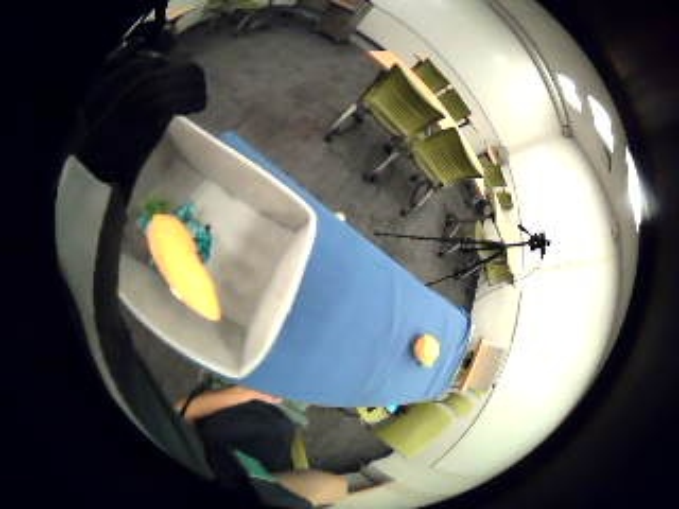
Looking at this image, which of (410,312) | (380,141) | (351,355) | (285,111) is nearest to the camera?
(351,355)

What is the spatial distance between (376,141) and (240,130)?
4.973 ft

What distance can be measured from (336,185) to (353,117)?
3.699ft

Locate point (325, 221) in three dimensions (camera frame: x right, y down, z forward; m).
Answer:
(-0.046, -0.056, 0.382)

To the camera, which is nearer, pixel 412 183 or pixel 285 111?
pixel 285 111

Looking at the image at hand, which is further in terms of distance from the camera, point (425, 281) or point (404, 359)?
point (425, 281)

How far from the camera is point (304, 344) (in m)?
0.310

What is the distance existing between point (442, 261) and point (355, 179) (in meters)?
1.645

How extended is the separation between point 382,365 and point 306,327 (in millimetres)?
287

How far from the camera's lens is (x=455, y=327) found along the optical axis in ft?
2.101

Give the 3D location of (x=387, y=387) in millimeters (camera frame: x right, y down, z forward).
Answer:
(141, 472, 404)

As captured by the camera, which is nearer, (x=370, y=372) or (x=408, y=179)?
(x=370, y=372)

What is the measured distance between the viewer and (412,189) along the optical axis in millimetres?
1898

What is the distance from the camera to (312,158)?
1298 millimetres

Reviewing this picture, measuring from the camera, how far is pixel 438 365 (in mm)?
550

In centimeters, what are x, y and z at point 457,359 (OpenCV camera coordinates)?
(61.9, 63.3, 63.1)

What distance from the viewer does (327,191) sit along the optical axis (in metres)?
1.326

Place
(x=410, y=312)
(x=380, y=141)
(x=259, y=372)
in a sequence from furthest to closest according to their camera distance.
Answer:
(x=380, y=141) > (x=410, y=312) > (x=259, y=372)

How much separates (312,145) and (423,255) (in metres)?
1.726

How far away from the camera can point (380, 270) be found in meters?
0.444

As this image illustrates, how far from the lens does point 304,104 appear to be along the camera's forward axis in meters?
1.335

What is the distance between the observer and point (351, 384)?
341 mm

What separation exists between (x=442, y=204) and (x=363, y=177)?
1562 millimetres
